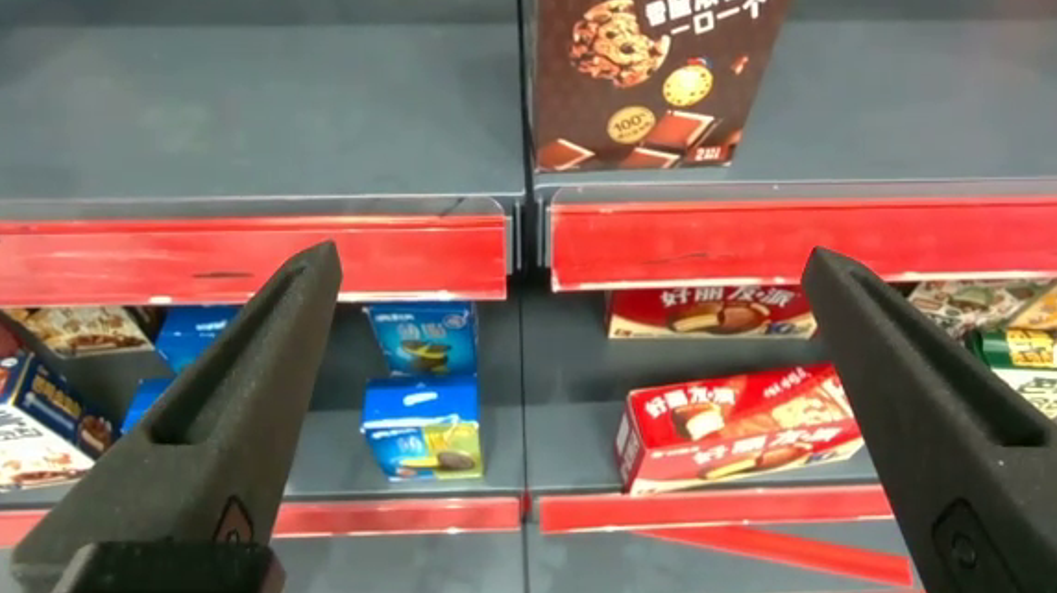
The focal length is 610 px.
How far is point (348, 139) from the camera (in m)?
0.283
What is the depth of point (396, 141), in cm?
28.2
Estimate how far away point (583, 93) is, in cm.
23.1
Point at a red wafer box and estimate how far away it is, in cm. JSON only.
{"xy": [710, 431], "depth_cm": 50.1}
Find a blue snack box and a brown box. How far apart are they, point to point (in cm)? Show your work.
Blue snack box: pixel (418, 427), depth ≈ 49.4 cm
Brown box: pixel (653, 23), depth ≈ 20.8 cm
Difference across the image ≈ 24.9 cm
Depth difference = 49.4 - 20.8 = 28.6 cm
Straight-line distance = √(difference across the image² + depth difference²) = √(24.9² + 28.6²) = 37.9 cm
